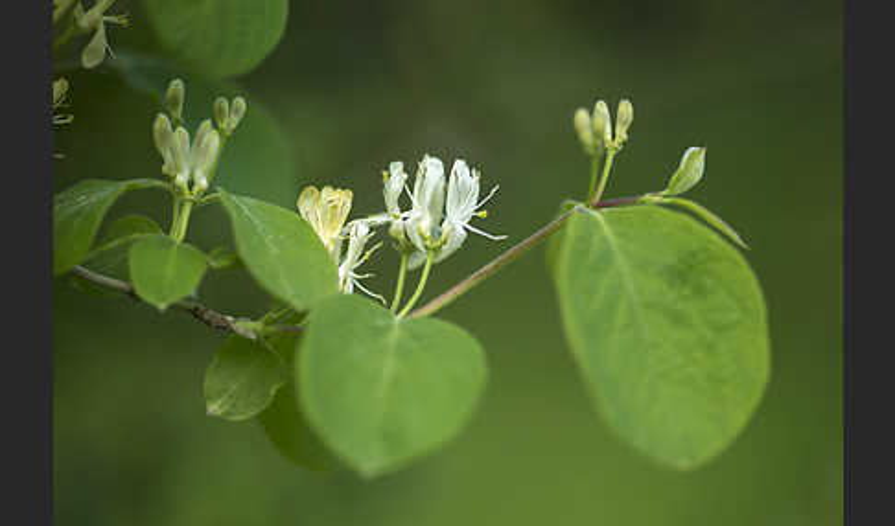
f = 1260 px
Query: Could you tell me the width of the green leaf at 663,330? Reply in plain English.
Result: A grasp on the green leaf at 663,330 requires a jaw opening of about 3.4 centimeters.
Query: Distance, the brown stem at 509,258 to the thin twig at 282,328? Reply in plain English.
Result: As the crow flies, the brown stem at 509,258 to the thin twig at 282,328 is 4.5 centimeters.
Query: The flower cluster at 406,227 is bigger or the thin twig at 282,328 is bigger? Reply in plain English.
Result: Comparing the flower cluster at 406,227 with the thin twig at 282,328 by longest dimension, the larger is the thin twig.
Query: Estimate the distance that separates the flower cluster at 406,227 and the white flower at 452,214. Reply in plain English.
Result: From the flower cluster at 406,227 to the white flower at 452,214 it is 1.0 centimeters.
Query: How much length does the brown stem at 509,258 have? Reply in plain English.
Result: Based on the photo, the length of the brown stem at 509,258 is estimated at 4.9 centimeters.
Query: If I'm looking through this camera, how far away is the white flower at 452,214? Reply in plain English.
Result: The photo places the white flower at 452,214 at a depth of 25.4 centimeters.
